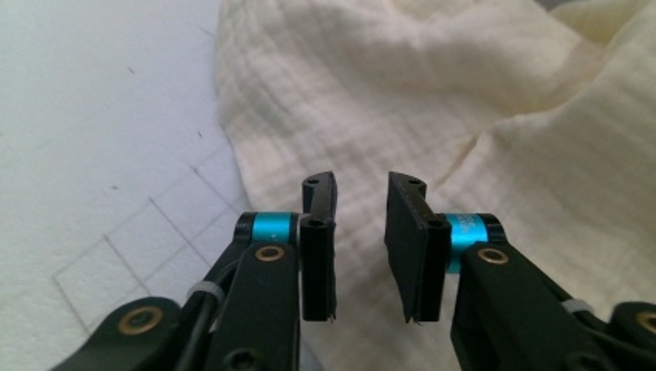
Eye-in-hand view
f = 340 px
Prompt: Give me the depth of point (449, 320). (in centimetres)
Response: 9.3cm

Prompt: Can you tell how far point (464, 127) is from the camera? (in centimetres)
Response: 13.0cm

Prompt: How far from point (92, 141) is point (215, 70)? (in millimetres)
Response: 63mm

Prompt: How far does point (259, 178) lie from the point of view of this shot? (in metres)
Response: 0.117m

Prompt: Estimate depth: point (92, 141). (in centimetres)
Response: 14.3cm

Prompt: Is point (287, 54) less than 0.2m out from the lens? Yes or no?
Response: yes

